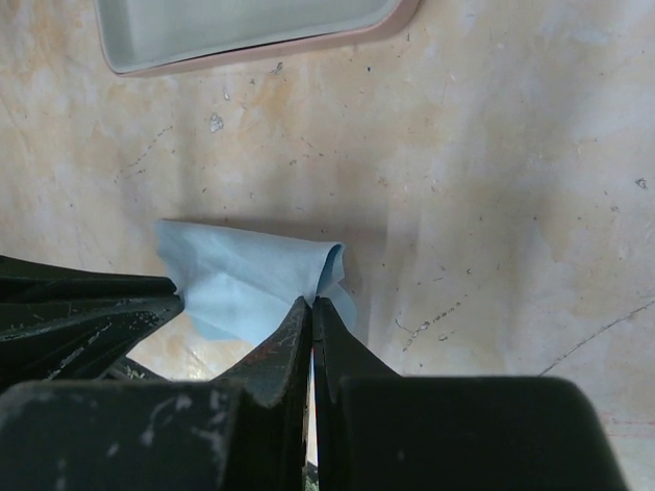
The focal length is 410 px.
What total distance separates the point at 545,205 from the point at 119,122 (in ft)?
0.73

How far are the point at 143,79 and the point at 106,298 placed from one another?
0.11 m

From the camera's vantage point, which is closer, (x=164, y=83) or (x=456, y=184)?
(x=456, y=184)

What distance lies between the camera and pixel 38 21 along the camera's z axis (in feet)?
0.84

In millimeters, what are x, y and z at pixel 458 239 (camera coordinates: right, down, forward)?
(45, -2, 140)

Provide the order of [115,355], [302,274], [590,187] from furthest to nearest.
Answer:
1. [115,355]
2. [302,274]
3. [590,187]

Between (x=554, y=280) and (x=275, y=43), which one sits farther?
(x=275, y=43)

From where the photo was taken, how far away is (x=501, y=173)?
128 millimetres

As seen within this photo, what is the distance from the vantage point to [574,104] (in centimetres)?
11.4

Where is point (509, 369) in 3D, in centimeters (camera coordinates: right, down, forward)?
(6.3, 4.3, 14.0)

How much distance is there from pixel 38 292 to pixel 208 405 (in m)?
0.19

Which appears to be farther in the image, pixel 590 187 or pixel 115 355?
pixel 115 355

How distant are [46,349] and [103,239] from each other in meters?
0.11

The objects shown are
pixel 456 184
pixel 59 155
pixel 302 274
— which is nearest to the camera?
pixel 456 184

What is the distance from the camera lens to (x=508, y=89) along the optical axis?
0.12m

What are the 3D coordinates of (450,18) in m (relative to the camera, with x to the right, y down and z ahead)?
(0.038, -0.071, 0.126)

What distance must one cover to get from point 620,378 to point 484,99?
94 mm

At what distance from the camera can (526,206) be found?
0.13 m

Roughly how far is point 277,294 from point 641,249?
0.424 feet

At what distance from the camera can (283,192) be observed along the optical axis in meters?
0.18

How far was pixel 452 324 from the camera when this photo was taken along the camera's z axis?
0.15 metres

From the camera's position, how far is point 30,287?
17.4 centimetres

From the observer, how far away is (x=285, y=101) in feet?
0.55
